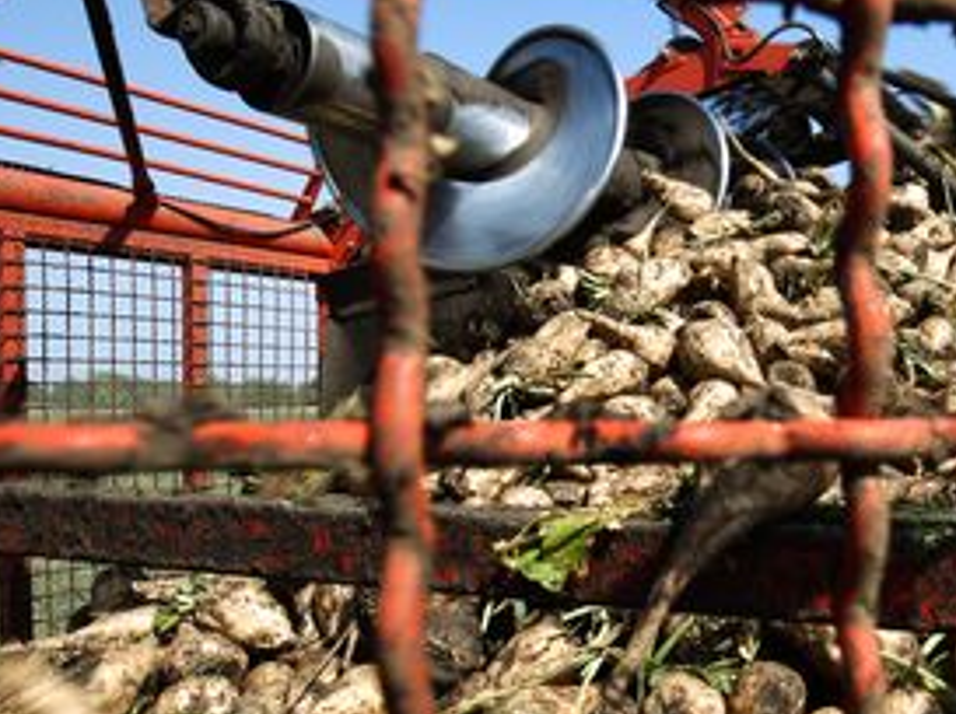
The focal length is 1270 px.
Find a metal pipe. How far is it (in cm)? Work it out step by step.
Position in the image: (355, 106)
Edge pixels: (302, 64), (534, 141)
Span in the image = √((534 - 302)² + (141 - 64)²) = 244 px
Physical span ≈ 45.0 cm
Depth = focal length · physical span / span in the image = 1270 · 45.0 / 244 = 234.2 cm
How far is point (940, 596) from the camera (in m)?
1.00
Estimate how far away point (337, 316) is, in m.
3.00
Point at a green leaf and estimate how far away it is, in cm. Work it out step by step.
Position in the image: (558, 544)
Edge pixels: (509, 568), (635, 509)
Span in the image = √((635 - 509)² + (568 - 509)²) = 139 px
Physical span ≈ 11.6 cm
Depth = focal length · physical span / span in the image = 1270 · 11.6 / 139 = 106.0 cm
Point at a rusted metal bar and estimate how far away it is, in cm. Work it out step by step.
Position in the image: (12, 407)
Edge pixels: (8, 236), (15, 638)
Span in the image = √((15 - 8)² + (638 - 236)²) = 402 px
Physical span ≈ 73.5 cm
Depth = focal length · physical span / span in the image = 1270 · 73.5 / 402 = 232.2 cm
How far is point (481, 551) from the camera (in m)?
1.05
